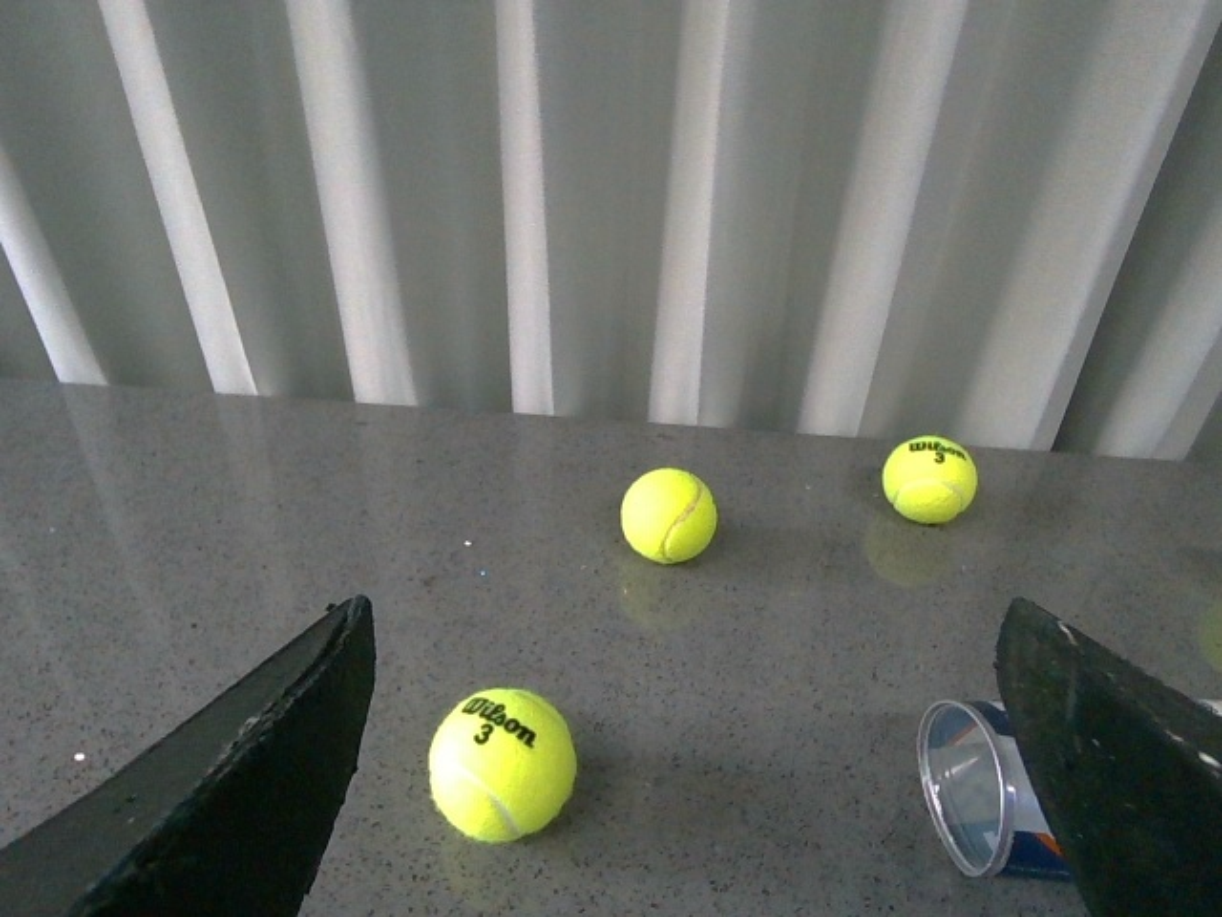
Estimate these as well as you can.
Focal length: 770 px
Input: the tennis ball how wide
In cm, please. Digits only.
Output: 6.7
